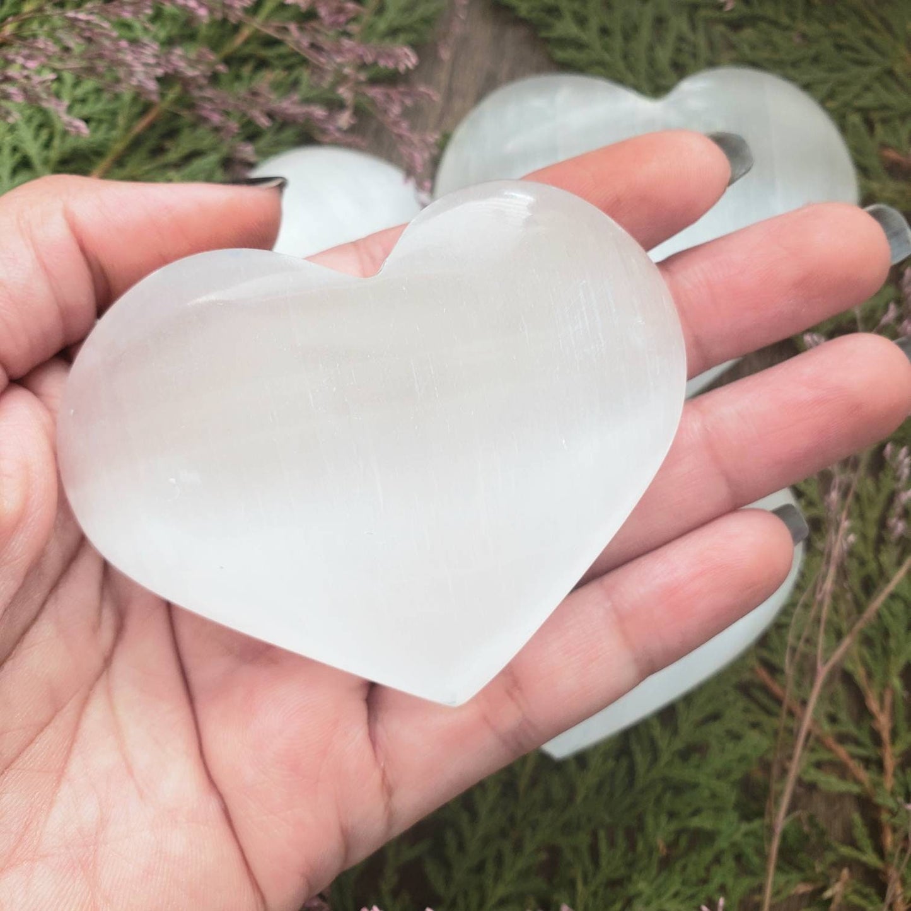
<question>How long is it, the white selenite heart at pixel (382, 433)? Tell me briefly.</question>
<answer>It comes to about 7.9 centimetres.</answer>
